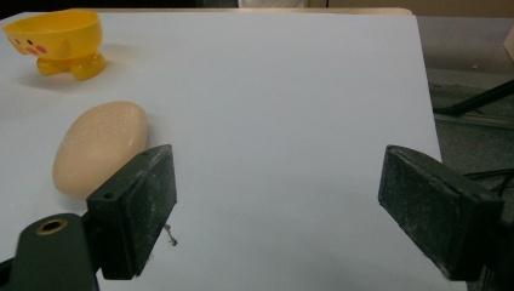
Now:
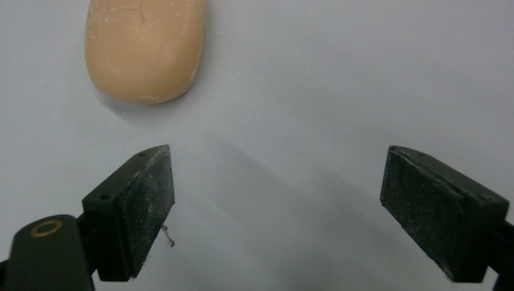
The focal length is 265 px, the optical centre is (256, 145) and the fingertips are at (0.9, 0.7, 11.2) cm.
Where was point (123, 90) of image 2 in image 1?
[79, 185]
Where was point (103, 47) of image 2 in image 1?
[67, 159]
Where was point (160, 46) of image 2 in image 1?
[110, 150]
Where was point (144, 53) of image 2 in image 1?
[98, 156]
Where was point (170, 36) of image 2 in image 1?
[118, 143]
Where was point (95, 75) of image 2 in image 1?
[58, 180]
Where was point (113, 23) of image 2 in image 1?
[76, 143]
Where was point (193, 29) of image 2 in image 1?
[136, 137]
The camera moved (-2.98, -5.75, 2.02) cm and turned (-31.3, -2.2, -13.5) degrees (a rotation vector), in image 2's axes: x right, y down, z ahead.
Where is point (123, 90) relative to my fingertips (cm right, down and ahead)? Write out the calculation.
Match in image 1: (79, 185)
Lens distortion: small
With the camera's turn undone = (79, 185) rotated by (31.3, 2.2, 13.5) degrees = (87, -11)
Parallax in y = -11 - 90 = -101 px
Pixels from centre = -11 - 145 = -156 px
Depth = (focal length · move down - pixels from centre · move ahead) / parallax = (265 · (-5.75) - (-156) · 2.02) / (-101) = (-1523.75 - (-315.12)) / (-101) = -1208.63 / (-101) = 12.0 cm
Right of the camera = (x - centre x) · depth / focal length = (123 - 256) · 12.0 / 265 = -6.0 cm
Down from the camera = (y - centre y) · depth / focal length = (90 - 145) · 12.0 / 265 = -2.5 cm
Offset = (right, down, depth) - fingertips = (-6.0, -2.5, 12.0) - (0.9, 0.7, 11.2) = (-6.9, -3.2, 0.8) cm
Between the fingers? no
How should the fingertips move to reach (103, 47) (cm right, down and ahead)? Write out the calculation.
Match in image 1: (67, 159)
Lens distortion: small
With the camera's turn undone = (67, 159) rotated by (31.3, 2.2, 13.5) degrees = (70, -49)
Parallax in y = -49 - 47 = -96 px
Pixels from centre = -49 - 145 = -194 px
Depth = (focal length · move down - pixels from centre · move ahead) / parallax = (265 · (-5.75) - (-194) · 2.02) / (-96) = (-1523.75 - (-391.88)) / (-96) = -1131.87 / (-96) = 11.8 cm
Right of the camera = (x - centre x) · depth / focal length = (103 - 256) · 11.8 / 265 = -6.8 cm
Down from the camera = (y - centre y) · depth / focal length = (47 - 145) · 11.8 / 265 = -4.4 cm
Offset = (right, down, depth) - fingertips = (-6.8, -4.4, 11.8) - (0.9, 0.7, 11.2) = (-7.7, -5.1, 0.6) cm
Between the fingers? no
